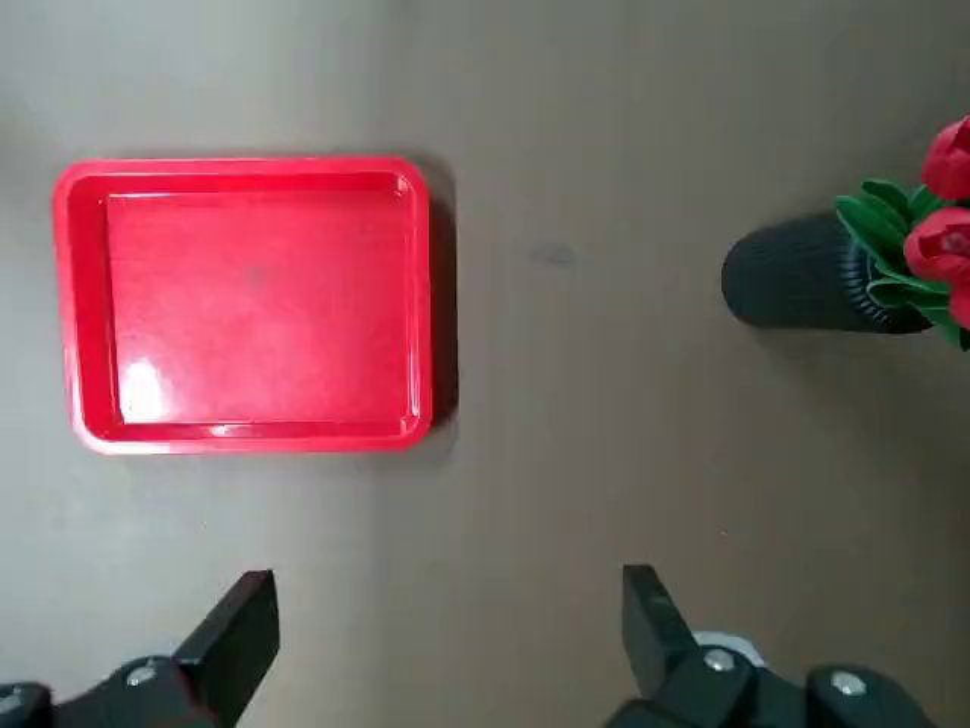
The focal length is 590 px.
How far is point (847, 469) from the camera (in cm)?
58.5
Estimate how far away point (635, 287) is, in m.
0.563
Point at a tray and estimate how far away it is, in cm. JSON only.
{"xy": [252, 304], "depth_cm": 55.6}
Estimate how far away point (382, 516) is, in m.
0.578
